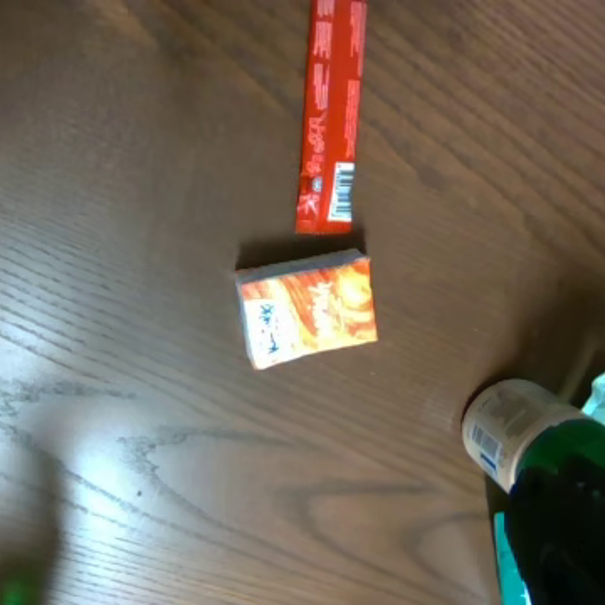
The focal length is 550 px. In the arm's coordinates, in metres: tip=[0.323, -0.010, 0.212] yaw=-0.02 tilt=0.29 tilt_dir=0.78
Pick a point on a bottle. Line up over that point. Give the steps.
Bottle: pixel (525, 431)
Going straight down, the gripper lands at: (158, 264)
Error right in the picture ≈ 0.207 m
Error up in the picture ≈ -0.093 m
Picture right, in the arm's axes = (cos(yaw), sin(yaw)) = (cos(-0.02), sin(-0.02)) = (1.000, -0.020)
Picture up, in the arm's axes = (-sin(yaw), cos(yaw)) = (0.020, 1.000)
Move = error right · picture right + error up · picture up = 0.207 · (1.000, -0.020) + (-0.093) · (0.020, 1.000) = (0.205, -0.097) m
Goal = tip + move = (0.323, -0.010) + (0.205, -0.097) = (0.528, -0.107) m
Distance to move = √(0.205² + (-0.097)²) = 0.227 m
Lined up before moving (within 0.02 m)? 0.227 ≥ 0.02, so no
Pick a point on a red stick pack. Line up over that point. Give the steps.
Red stick pack: pixel (323, 123)
Going straight down, the gripper lands at: (158, 264)
Error right in the picture ≈ 0.088 m
Error up in the picture ≈ 0.077 m
Picture right, in the arm's axes = (cos(yaw), sin(yaw)) = (cos(-0.02), sin(-0.02)) = (1.000, -0.020)
Picture up, in the arm's axes = (-sin(yaw), cos(yaw)) = (0.020, 1.000)
Move = error right · picture right + error up · picture up = 0.088 · (1.000, -0.020) + 0.077 · (0.020, 1.000) = (0.090, 0.075) m
Goal = tip + move = (0.323, -0.010) + (0.090, 0.075) = (0.413, 0.065) m
Distance to move = √(0.090² + 0.075²) = 0.117 m
Lined up before moving (within 0.02 m)? 0.117 ≥ 0.02, so no
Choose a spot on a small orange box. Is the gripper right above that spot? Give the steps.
Small orange box: pixel (305, 296)
Going straight down, the gripper lands at: (158, 264)
Error right in the picture ≈ 0.076 m
Error up in the picture ≈ -0.013 m
Picture right, in the arm's axes = (cos(yaw), sin(yaw)) = (cos(-0.02), sin(-0.02)) = (1.000, -0.020)
Picture up, in the arm's axes = (-sin(yaw), cos(yaw)) = (0.020, 1.000)
Move = error right · picture right + error up · picture up = 0.076 · (1.000, -0.020) + (-0.013) · (0.020, 1.000) = (0.076, -0.015) m
Goal = tip + move = (0.323, -0.010) + (0.076, -0.015) = (0.399, -0.025) m
Distance to move = √(0.076² + (-0.015)²) = 0.077 m
Lined up (within 0.02 m)? 0.077 ≥ 0.02, so no
